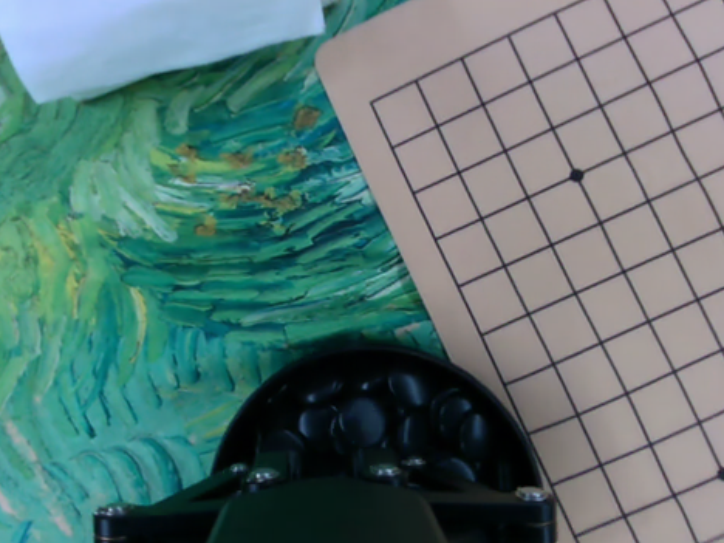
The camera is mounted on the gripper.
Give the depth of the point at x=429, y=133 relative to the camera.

32.5 centimeters

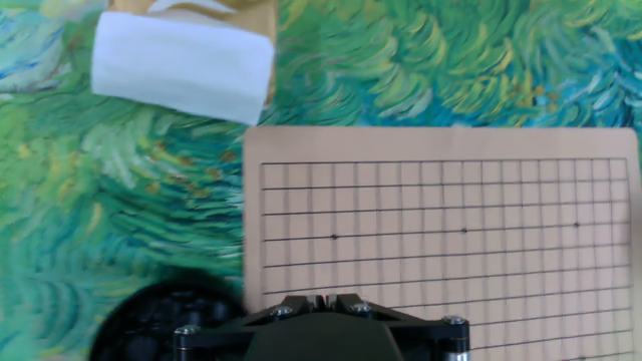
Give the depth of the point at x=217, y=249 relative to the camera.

40.8 centimeters

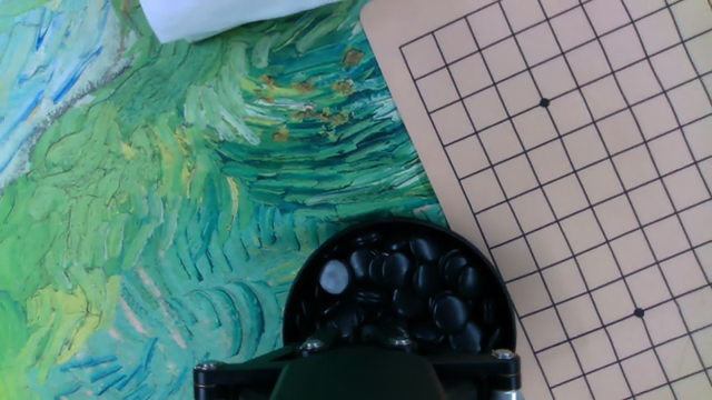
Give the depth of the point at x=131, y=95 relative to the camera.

34.5 centimeters

